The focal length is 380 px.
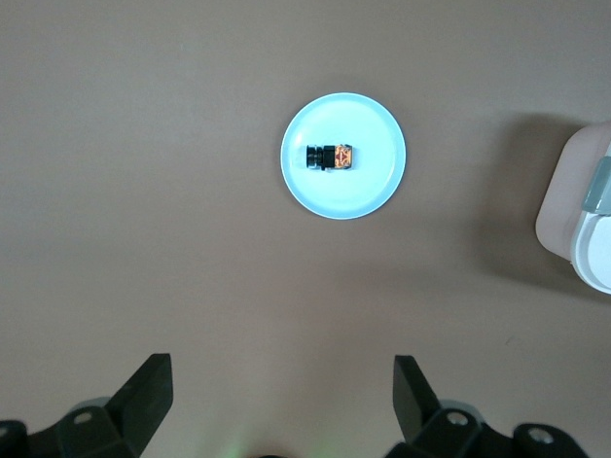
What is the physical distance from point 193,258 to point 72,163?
9.54 inches

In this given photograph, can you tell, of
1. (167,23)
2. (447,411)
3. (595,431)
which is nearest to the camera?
(447,411)

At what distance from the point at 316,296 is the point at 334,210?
5.78 inches

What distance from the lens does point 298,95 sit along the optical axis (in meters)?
0.57

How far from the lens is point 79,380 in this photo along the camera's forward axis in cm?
67.1

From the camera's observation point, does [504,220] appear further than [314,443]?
No

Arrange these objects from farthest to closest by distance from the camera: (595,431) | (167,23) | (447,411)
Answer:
1. (595,431)
2. (167,23)
3. (447,411)

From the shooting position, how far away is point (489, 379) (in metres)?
0.64

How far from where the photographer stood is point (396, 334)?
630 mm

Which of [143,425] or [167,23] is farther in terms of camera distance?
[167,23]

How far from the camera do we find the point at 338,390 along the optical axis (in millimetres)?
653

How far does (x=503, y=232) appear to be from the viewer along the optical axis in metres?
0.59

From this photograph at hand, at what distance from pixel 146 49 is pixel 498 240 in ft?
2.02

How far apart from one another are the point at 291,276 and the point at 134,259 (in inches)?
10.33

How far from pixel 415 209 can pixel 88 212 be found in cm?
52.9

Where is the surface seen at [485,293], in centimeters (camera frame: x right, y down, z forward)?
(29.3, 10.5, 61.0)

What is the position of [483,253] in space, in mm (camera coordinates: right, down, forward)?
(284, 39, 598)

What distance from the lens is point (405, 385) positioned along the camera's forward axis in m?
0.13

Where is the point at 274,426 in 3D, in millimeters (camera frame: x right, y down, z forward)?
(-55, 356, 671)

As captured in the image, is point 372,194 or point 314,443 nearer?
point 372,194

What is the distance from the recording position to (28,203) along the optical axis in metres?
0.61

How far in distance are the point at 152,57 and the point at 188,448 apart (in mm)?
675

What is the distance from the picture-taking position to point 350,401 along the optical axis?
2.151 ft
